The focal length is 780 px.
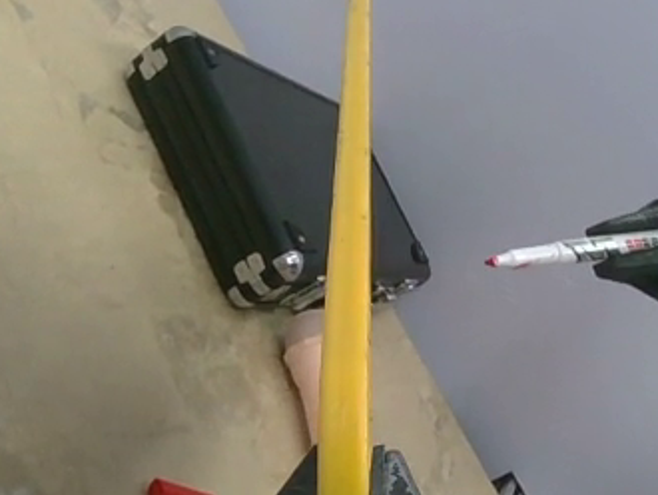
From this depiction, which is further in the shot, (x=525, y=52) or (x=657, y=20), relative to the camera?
(x=525, y=52)

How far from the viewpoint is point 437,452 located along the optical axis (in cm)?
73.0

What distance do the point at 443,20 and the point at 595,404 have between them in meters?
0.430

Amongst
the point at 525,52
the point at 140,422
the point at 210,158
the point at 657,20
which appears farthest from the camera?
the point at 525,52

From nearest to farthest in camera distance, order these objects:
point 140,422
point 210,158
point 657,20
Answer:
point 140,422 → point 210,158 → point 657,20

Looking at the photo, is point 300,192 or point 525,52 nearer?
point 300,192

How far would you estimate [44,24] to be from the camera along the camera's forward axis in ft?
1.839

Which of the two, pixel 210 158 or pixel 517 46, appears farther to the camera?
pixel 517 46

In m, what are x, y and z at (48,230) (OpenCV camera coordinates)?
(-0.154, -0.008, 0.450)

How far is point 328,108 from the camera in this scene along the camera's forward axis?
0.774 metres

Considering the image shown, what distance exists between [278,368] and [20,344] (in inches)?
8.56

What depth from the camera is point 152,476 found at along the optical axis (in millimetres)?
407

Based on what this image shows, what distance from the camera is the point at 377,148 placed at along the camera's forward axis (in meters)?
0.860

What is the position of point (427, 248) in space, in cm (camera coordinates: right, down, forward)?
(10.8, 0.2, 84.5)

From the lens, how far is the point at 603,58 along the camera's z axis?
763 millimetres

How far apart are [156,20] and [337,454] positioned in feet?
2.220

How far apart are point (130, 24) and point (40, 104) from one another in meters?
0.186

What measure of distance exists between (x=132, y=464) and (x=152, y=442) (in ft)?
0.070

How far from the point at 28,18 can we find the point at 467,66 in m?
0.434

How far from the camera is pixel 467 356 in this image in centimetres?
83.8

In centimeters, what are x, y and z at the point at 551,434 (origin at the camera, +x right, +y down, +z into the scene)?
(24.1, 20.1, 80.9)

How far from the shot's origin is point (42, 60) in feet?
1.758

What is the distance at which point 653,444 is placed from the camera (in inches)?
30.26
